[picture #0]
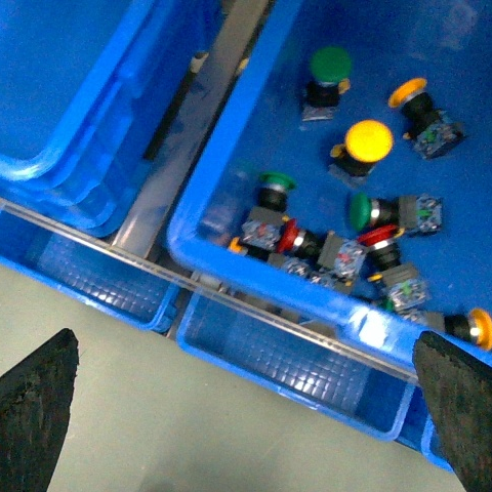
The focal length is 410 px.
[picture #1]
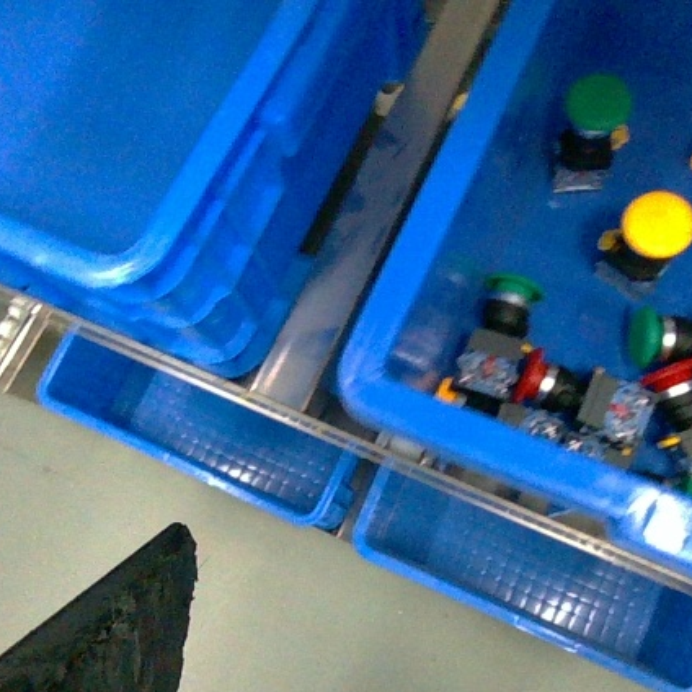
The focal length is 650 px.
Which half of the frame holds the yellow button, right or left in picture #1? Right
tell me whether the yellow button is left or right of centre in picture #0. Right
